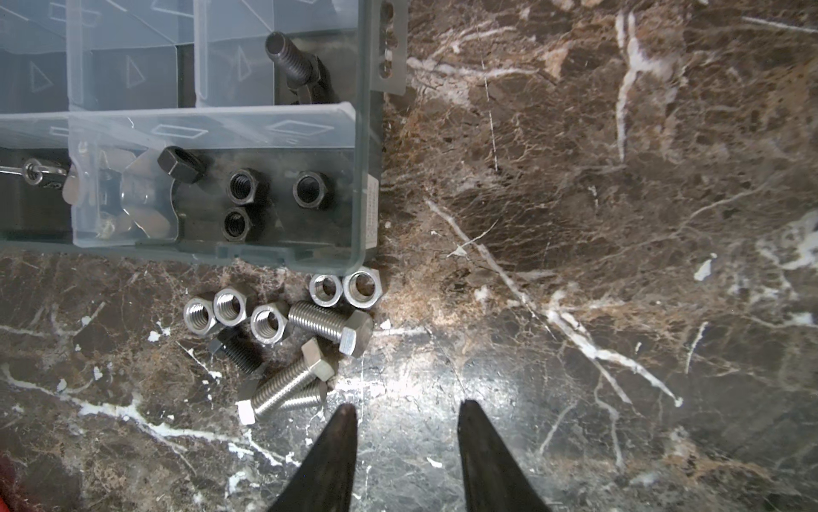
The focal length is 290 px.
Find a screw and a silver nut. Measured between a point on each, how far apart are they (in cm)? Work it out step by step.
Screw: pixel (231, 342), depth ≈ 19.2 cm
Silver nut: pixel (325, 299), depth ≈ 17.7 cm
Gap in the image plane ≈ 7.3 cm
Depth gap = 19.2 - 17.7 = 1.5 cm
Straight-line distance = sqrt(gap in the image plane^2 + depth gap^2) = sqrt(7.3^2 + 1.5^2) = 7.5 cm
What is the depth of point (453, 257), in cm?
17.1
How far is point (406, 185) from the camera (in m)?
0.174
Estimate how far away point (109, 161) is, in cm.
15.7
